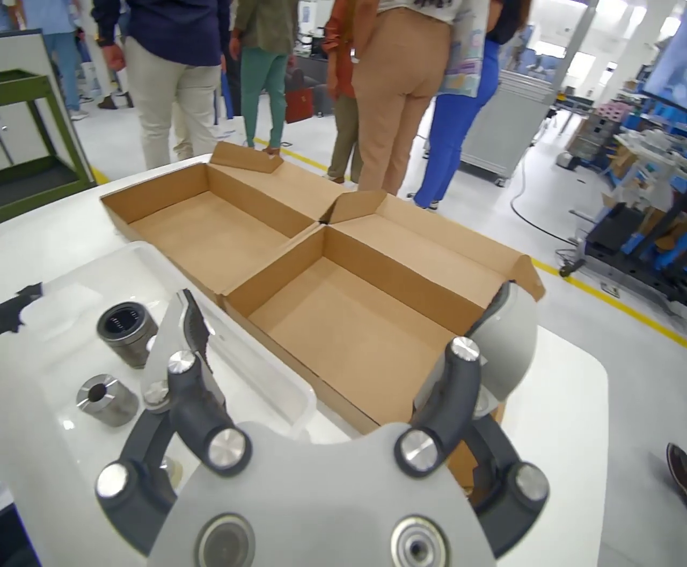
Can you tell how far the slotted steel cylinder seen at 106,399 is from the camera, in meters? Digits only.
0.234
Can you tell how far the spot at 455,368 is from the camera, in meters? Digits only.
0.077
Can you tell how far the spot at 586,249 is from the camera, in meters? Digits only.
1.568
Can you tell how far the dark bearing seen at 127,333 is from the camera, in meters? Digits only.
0.261
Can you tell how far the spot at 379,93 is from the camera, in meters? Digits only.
1.006
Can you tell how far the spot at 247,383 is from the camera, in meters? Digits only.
0.310
